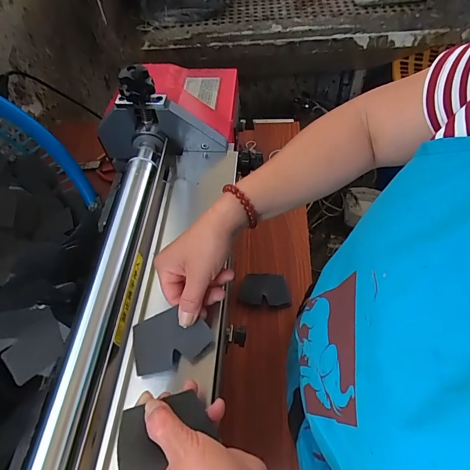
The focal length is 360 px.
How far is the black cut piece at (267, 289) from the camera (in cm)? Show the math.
Endpoints: (238, 292), (291, 295)
Real size ≈ 9.1 cm
Size in pixels = sqrt((291 - 238)^2 + (295 - 292)^2) = 53 px
Depth = focal length * real size / size in pixels = 360 * 9.1 / 53 = 61.8 cm
